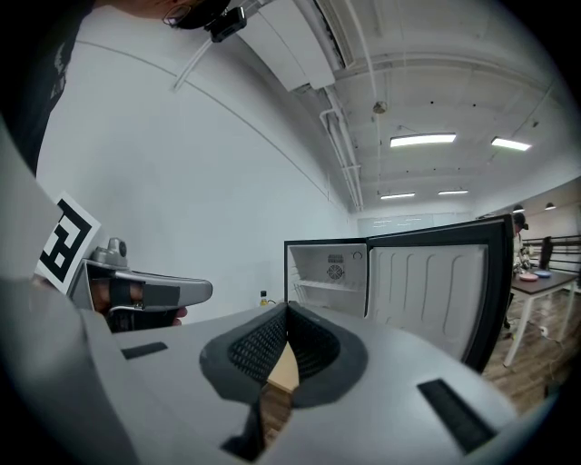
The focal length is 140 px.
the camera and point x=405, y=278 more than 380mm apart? No.
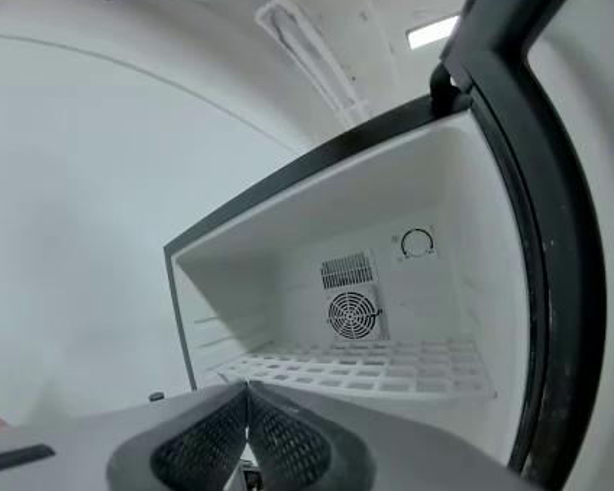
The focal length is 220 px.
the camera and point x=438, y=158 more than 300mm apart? No.
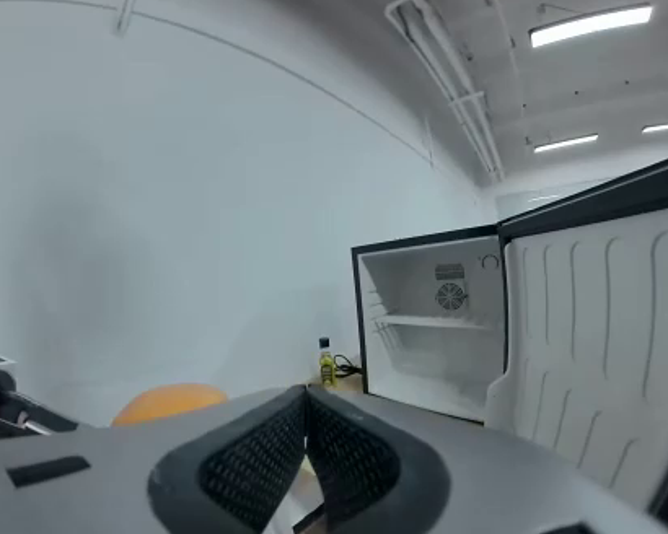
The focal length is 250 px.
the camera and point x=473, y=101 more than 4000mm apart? No.
